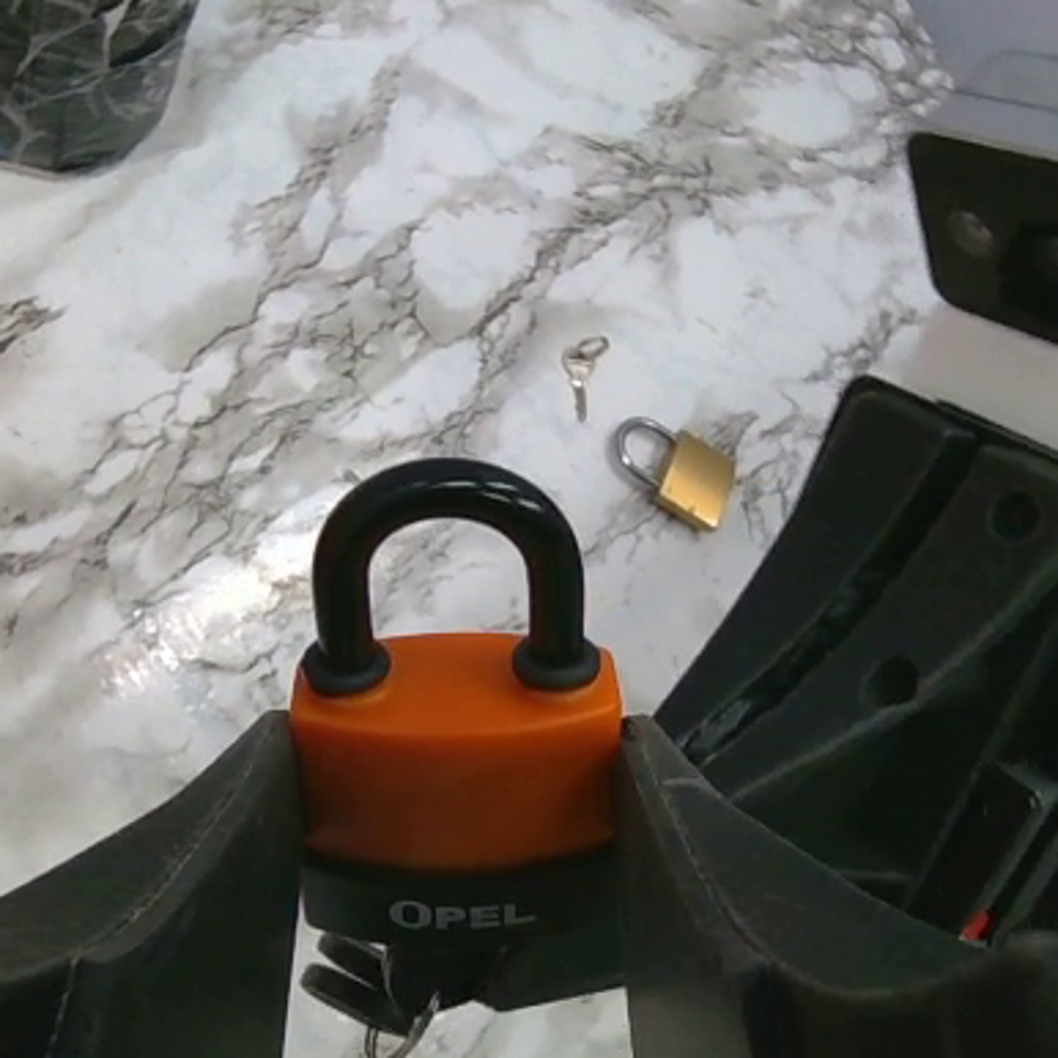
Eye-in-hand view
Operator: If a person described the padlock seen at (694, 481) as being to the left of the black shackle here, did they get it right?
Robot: No
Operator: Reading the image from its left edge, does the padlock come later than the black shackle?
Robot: Yes
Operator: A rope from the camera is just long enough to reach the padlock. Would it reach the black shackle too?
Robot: Yes
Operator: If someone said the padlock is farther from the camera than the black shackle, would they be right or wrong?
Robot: Right
